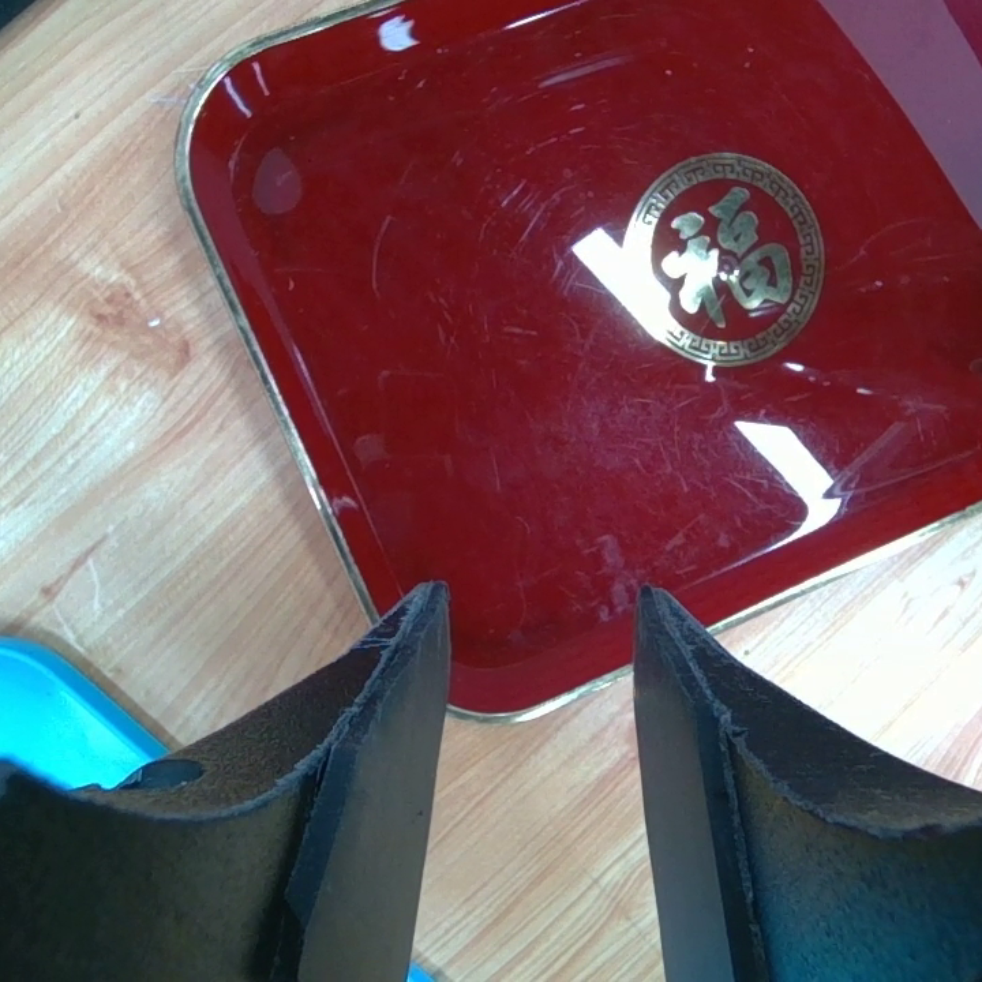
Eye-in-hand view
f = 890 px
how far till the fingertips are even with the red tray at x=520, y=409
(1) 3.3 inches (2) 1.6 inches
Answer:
(1) 3.3 inches
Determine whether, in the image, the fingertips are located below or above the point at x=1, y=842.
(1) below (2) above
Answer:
(2) above
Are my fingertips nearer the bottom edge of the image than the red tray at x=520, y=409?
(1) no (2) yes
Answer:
(2) yes
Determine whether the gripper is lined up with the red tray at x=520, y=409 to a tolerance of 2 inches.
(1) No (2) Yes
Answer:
(2) Yes
